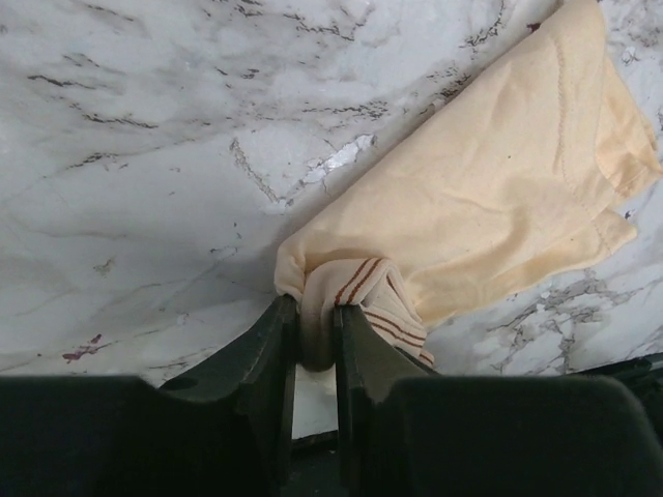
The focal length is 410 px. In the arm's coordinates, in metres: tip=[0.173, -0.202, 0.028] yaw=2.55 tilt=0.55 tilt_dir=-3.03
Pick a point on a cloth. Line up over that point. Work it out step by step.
Cloth: pixel (495, 199)
Going straight down, the gripper lands at: (316, 304)
Error right in the image ~ 0.087 m
Error up in the image ~ 0.023 m
Image right, in the arm's axes = (cos(yaw), sin(yaw)) = (cos(2.55), sin(2.55)) = (-0.830, 0.558)
Image up, in the arm's axes = (-sin(yaw), cos(yaw)) = (-0.558, -0.830)
Move = error right * image right + error up * image up = 0.087 * (-0.830, 0.558) + 0.023 * (-0.558, -0.830) = (-0.085, 0.029) m
Target = tip + move = (0.173, -0.202) + (-0.085, 0.029) = (0.088, -0.173) m
Distance to move = sqrt((-0.085)**2 + 0.029**2) = 0.090 m
Lined up before the move (within 0.02 m)? 0.090 >= 0.02, so no
